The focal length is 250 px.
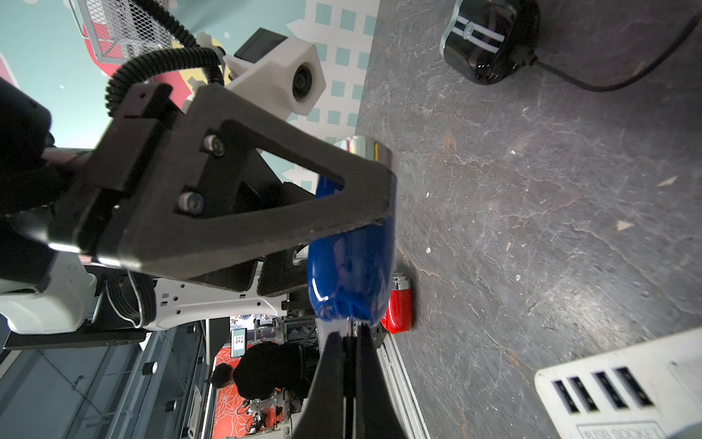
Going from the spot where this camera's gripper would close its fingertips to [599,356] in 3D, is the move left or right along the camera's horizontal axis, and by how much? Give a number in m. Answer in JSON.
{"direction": "right", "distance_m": 0.114}

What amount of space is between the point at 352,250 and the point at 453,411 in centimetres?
25.3

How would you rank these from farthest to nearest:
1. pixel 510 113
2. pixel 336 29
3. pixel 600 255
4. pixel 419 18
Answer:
pixel 336 29 > pixel 419 18 > pixel 510 113 > pixel 600 255

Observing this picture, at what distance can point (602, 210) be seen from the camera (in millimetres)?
134

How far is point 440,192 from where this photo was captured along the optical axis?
0.877ft

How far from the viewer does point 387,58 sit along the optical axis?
39.9 cm

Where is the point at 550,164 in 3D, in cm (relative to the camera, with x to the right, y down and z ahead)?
(13.4, -2.9, 16.0)

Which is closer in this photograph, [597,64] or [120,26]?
[597,64]

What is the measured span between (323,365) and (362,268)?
3.1 cm

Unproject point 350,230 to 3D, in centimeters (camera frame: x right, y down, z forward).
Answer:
(0.2, 0.6, 8.6)

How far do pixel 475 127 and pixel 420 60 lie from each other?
0.138 metres

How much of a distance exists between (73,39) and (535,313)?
747 mm

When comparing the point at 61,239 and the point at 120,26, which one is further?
the point at 120,26

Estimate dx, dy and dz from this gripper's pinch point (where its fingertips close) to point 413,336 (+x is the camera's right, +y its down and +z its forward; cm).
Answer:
(8.6, 9.6, 21.6)

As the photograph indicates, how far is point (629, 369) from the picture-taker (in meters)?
0.102

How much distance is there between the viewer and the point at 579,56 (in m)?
0.145

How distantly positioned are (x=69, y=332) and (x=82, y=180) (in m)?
0.358

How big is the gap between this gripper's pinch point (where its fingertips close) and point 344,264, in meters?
0.035

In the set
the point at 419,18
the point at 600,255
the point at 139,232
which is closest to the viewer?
the point at 139,232

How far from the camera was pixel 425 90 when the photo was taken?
0.966 feet

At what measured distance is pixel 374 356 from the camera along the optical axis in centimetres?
8.1

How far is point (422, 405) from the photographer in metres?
0.290

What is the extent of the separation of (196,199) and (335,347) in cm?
6.5

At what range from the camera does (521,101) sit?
0.180 metres

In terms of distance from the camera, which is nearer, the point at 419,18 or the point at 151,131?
the point at 151,131

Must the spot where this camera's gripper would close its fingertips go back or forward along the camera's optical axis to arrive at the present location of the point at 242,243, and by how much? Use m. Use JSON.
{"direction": "back", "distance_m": 0.018}

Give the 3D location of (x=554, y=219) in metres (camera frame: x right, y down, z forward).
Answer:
(0.134, 0.004, 0.157)
